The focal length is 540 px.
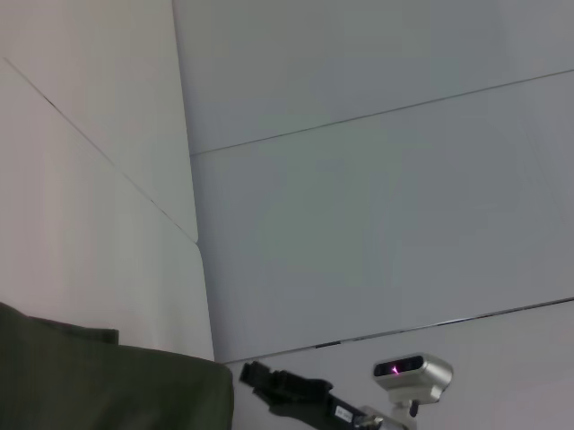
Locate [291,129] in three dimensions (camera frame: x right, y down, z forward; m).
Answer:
(0.019, -0.157, 0.962)

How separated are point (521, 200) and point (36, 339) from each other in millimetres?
736

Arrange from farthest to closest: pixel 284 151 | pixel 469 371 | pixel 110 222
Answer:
pixel 284 151
pixel 469 371
pixel 110 222

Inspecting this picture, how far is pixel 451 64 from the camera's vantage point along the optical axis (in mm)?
941

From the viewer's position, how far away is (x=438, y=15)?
3.181ft

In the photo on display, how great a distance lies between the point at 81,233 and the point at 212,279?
1.439 feet

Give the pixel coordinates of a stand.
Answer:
(412, 369)

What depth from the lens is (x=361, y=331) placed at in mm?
847

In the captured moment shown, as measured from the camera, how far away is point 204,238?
0.935 metres

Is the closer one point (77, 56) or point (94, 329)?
point (94, 329)

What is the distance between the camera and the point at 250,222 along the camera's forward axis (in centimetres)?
92.9

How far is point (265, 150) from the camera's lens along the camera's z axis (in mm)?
960

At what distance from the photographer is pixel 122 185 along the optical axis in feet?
2.015

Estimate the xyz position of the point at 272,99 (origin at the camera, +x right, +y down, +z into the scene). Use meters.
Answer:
(-0.016, -0.214, 0.983)

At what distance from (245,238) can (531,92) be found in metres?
0.529

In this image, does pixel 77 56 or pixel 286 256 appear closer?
pixel 77 56

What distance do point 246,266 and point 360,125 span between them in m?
0.311

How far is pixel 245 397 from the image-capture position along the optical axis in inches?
33.47
